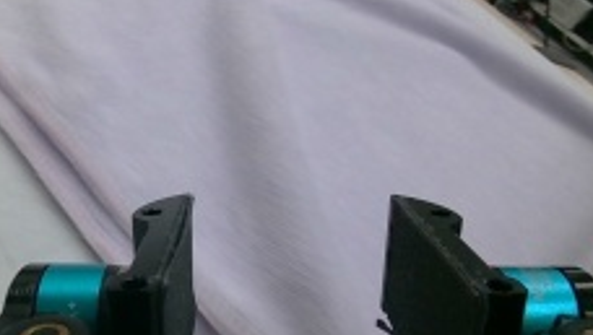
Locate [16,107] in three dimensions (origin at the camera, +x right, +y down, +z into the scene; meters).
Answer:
(-0.084, -0.018, 0.163)

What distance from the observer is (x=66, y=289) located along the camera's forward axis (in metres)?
0.073

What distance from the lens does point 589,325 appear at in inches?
2.87

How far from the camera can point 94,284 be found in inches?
2.93

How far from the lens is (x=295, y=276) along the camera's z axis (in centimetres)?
14.6

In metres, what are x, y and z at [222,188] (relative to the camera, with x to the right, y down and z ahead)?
(-0.022, 0.006, 0.166)

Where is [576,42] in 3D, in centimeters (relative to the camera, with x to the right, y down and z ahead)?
(140.9, -62.6, 308.5)

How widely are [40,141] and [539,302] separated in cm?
13.3

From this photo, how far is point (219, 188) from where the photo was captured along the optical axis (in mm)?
166

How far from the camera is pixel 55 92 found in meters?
0.163

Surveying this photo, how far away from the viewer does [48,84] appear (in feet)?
0.538

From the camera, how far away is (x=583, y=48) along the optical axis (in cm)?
305.6

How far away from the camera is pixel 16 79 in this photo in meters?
0.165
